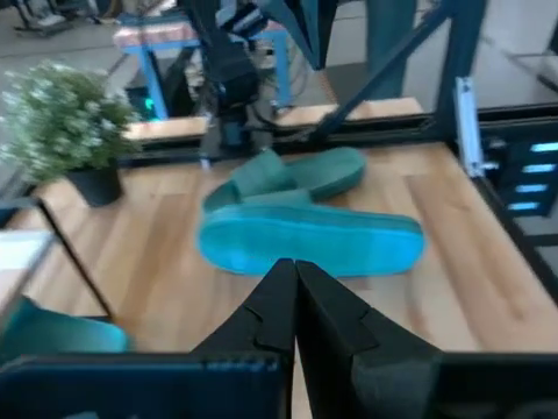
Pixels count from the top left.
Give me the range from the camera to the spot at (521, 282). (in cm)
~42.2 centimeters
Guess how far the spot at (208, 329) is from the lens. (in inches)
~16.0 inches
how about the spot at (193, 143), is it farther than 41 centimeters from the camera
yes
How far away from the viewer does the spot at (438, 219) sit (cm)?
~51.2 centimeters
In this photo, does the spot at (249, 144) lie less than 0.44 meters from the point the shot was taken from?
no
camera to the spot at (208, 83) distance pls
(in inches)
~24.2 inches
